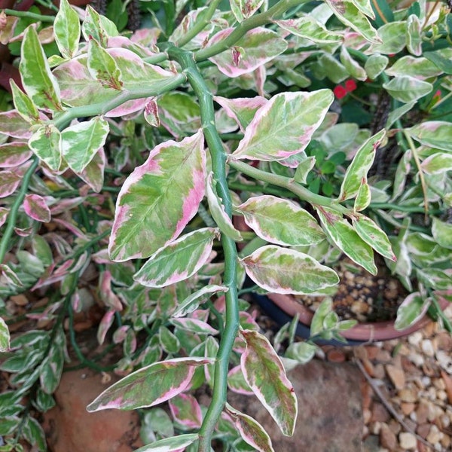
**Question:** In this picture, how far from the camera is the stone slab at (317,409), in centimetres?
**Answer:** Around 104.8cm

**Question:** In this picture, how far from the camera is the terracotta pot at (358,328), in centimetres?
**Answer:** Around 104.9cm

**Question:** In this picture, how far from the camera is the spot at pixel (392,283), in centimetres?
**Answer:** Around 110.1cm

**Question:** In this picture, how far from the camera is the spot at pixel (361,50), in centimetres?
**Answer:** Around 92.6cm

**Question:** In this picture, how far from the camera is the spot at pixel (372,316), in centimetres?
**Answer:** Around 108.6cm

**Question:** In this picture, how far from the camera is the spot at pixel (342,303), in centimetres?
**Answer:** Around 109.4cm

